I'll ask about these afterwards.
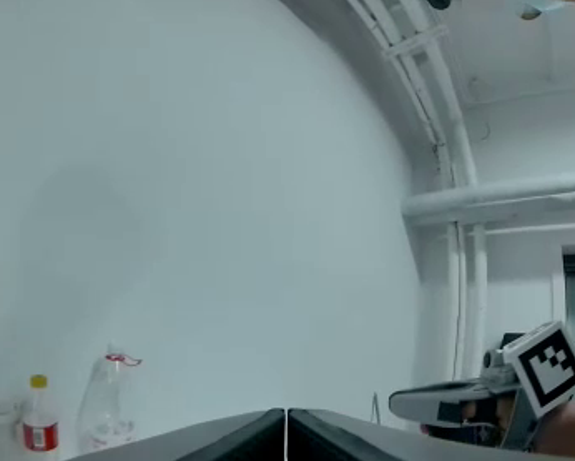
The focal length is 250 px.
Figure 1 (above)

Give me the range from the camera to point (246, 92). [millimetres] 869 mm
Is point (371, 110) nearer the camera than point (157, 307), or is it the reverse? point (157, 307)
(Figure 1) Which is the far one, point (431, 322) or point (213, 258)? point (431, 322)
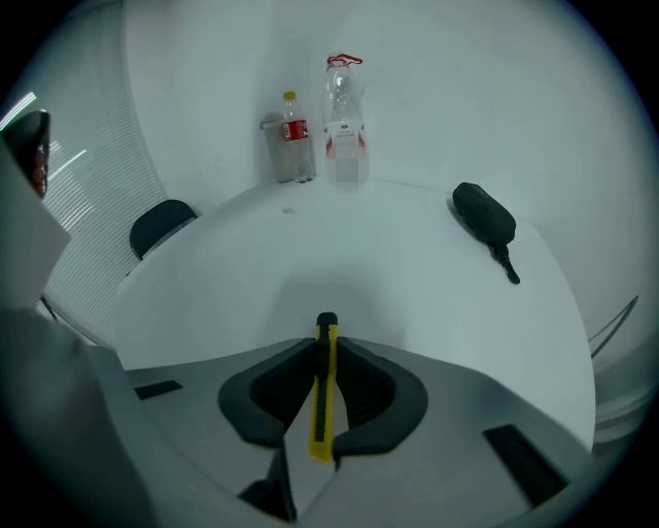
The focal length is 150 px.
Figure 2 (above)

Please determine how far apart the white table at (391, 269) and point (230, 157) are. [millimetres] 804 mm
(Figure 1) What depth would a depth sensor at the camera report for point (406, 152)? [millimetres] 2339 mm
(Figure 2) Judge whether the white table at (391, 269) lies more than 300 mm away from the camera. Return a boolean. false
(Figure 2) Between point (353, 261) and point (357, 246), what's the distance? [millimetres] 28 mm
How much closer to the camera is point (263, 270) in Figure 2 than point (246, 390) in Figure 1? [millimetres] 426 mm
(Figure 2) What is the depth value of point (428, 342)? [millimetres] 114 mm
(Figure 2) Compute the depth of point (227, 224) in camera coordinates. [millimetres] 314 mm
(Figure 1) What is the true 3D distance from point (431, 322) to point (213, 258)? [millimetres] 2066 mm
